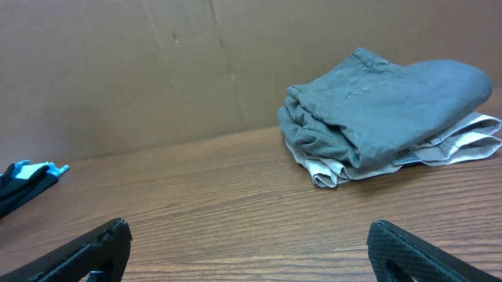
- What's the along-axis gap between the gripper tips and the cloth at 369,110?
Options: 42.9 cm | 30.4 cm
- 30.4 cm
- Relative to my gripper, is the cloth at 369,110 on the left or the right?
Options: left | right
- right
